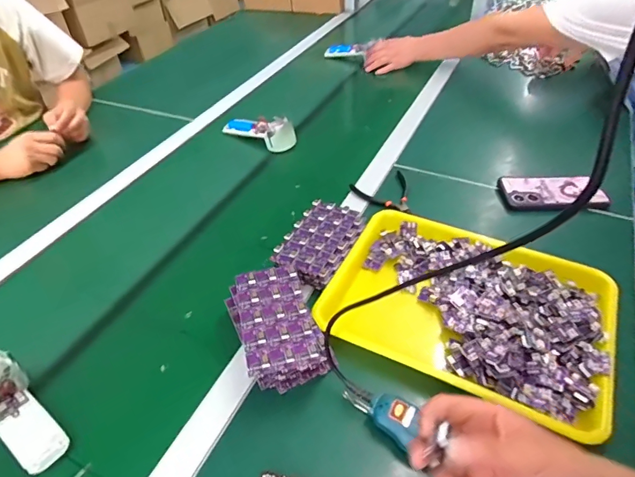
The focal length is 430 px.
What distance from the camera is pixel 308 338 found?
0.471 metres

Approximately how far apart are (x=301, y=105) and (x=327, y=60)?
14.8 cm

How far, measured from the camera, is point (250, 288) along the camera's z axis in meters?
0.522

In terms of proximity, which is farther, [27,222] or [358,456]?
[27,222]

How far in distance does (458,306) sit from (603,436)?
0.618 ft

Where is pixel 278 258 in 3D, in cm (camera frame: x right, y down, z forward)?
(-5.5, 2.8, 60.0)

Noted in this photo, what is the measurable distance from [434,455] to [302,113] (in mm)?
1135

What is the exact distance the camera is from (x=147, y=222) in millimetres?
974

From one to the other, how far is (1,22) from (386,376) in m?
1.056

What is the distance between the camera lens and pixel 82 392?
498 mm

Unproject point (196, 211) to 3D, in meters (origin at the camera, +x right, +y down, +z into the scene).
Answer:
(-0.289, -0.063, 1.004)

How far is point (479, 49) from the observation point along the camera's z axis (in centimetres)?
114.3

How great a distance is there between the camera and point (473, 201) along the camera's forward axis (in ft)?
2.442

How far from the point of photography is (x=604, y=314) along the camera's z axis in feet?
1.695

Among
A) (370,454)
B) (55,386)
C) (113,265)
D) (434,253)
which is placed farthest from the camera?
(113,265)

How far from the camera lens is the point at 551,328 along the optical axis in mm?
510

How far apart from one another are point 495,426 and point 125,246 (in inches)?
34.20

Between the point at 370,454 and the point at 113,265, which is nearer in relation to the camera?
the point at 370,454

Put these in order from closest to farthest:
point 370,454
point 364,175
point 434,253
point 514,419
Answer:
point 514,419, point 370,454, point 434,253, point 364,175

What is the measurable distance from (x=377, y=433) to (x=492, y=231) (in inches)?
16.89

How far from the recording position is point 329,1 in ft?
4.795

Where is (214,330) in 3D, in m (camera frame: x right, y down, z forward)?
(-0.137, 0.122, 0.561)

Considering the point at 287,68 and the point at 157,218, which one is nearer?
the point at 157,218
